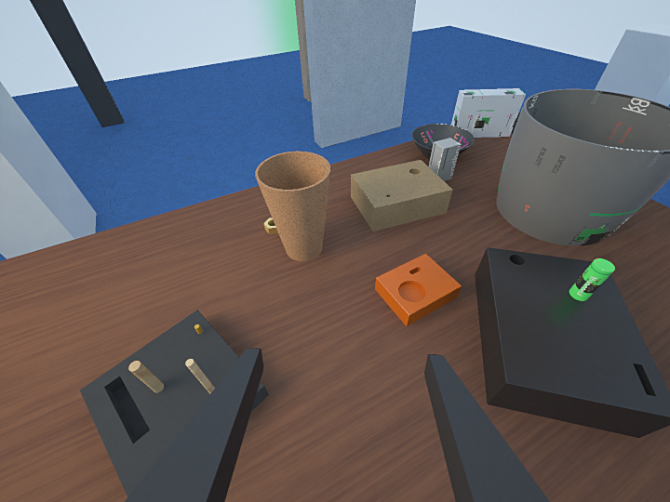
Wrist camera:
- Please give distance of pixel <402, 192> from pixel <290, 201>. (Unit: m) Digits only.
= 0.157
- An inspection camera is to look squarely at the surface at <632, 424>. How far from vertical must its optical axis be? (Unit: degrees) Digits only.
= 90
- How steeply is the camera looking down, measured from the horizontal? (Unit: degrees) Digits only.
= 45
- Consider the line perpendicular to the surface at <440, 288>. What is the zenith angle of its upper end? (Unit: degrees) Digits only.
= 0
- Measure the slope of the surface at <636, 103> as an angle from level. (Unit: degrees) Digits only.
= 89
